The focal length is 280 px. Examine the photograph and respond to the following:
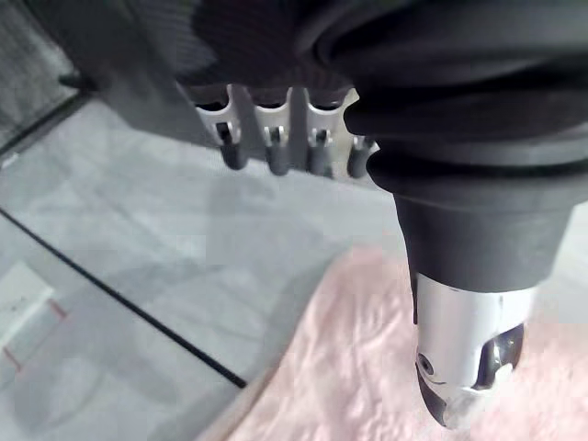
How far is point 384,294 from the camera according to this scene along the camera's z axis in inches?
8.68

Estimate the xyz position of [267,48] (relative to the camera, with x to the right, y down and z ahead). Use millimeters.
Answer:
(-9, -44, 68)

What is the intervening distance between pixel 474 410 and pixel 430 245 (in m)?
0.070

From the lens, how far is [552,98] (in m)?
0.040

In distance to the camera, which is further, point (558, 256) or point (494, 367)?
point (558, 256)

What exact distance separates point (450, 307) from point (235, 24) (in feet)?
0.277

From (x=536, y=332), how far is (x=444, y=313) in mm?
174

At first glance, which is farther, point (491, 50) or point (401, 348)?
point (401, 348)

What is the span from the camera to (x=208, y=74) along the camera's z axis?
8.4 cm

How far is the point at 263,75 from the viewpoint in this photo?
0.080m

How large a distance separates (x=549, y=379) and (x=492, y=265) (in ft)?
0.588

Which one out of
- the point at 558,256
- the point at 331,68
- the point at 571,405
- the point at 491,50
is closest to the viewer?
the point at 491,50

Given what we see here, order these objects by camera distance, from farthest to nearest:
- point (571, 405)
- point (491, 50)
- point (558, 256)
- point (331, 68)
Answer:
point (558, 256)
point (571, 405)
point (331, 68)
point (491, 50)

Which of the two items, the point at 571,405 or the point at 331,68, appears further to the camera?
the point at 571,405

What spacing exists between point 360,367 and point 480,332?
145 mm

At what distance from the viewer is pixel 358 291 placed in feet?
0.738

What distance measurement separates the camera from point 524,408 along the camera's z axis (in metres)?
0.167

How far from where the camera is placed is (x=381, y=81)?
55 mm

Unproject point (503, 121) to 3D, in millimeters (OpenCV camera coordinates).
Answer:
(32, -17, 44)

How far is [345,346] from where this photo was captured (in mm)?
203

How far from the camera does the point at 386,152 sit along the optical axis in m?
0.066

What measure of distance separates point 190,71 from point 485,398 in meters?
0.138

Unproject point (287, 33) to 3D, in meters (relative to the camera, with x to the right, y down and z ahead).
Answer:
(-0.004, -0.044, 0.062)
